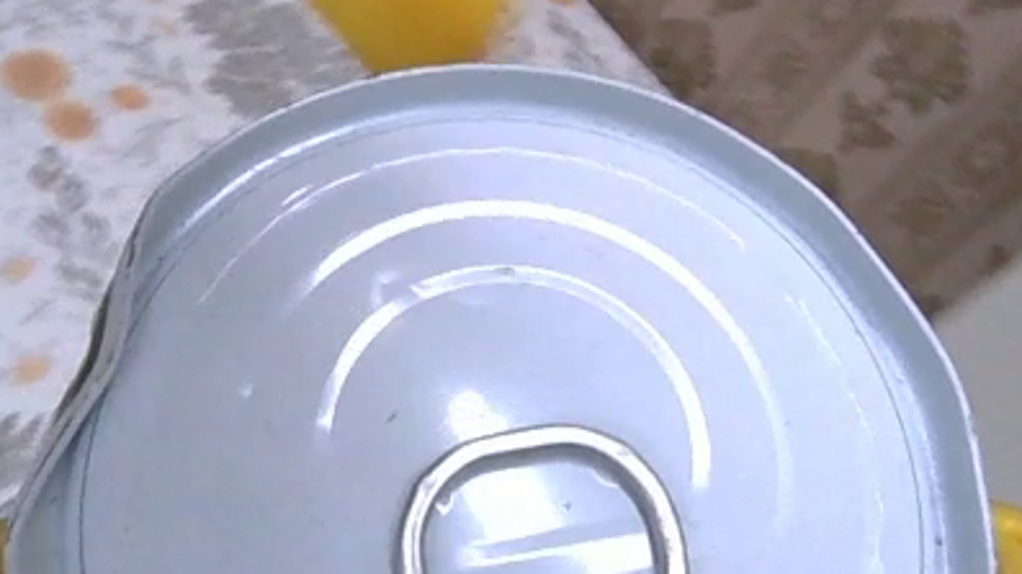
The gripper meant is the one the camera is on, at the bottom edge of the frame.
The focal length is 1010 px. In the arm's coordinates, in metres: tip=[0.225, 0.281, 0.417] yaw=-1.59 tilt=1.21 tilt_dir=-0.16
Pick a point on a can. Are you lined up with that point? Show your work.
Can: pixel (513, 425)
Spot straight below the gripper: (504, 549)
Error right in the picture ≈ -0.006 m
Error up in the picture ≈ 0.002 m
Picture right, in the arm's axes = (cos(yaw), sin(yaw)) = (cos(-1.59), sin(-1.59)) = (-0.019, -1.000)
Picture up, in the arm's axes = (-sin(yaw), cos(yaw)) = (1.000, -0.019)
Move = error right × picture right + error up × picture up = -0.006 × (-0.019, -1.000) + 0.002 × (1.000, -0.019) = (0.002, 0.006) m
Goal = tip + move = (0.225, 0.281) + (0.002, 0.006) = (0.227, 0.287) m
Length of the move = √(0.002² + 0.006²) = 0.006 m
Lined up (within 0.02 m)? 0.006 < 0.02, so yes
